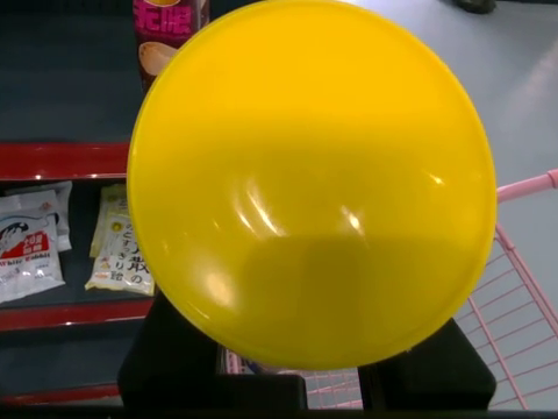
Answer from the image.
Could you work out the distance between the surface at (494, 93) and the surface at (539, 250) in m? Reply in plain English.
About 1.11 metres, straight-line.

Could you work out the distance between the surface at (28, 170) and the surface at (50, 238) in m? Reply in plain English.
About 0.38 metres, straight-line.

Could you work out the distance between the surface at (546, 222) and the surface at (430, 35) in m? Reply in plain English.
About 1.53 metres, straight-line.

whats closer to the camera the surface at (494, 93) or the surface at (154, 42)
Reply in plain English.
It looks like the surface at (154, 42) is nearer.

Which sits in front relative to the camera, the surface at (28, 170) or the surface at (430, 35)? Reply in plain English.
Should be the surface at (28, 170).

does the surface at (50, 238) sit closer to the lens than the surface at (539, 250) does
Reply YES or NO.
YES

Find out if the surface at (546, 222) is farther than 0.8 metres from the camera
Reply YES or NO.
YES

